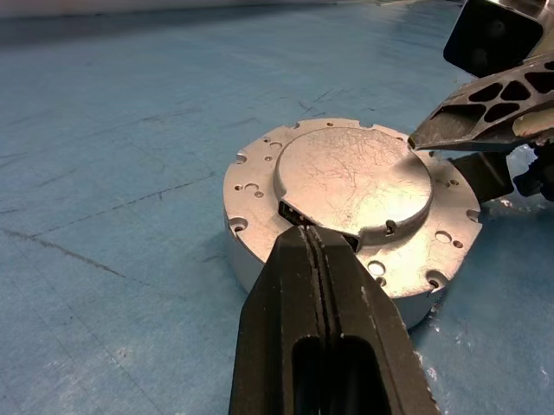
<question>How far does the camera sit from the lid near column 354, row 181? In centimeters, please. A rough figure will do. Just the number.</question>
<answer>12</answer>
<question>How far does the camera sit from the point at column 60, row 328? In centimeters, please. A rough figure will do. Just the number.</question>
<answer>11</answer>
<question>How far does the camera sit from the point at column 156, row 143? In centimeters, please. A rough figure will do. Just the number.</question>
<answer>21</answer>
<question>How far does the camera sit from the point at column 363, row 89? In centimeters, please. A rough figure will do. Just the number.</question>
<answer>30</answer>
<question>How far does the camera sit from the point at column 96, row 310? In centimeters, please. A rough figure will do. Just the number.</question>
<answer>12</answer>
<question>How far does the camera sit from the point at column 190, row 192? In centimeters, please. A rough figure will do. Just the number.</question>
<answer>17</answer>
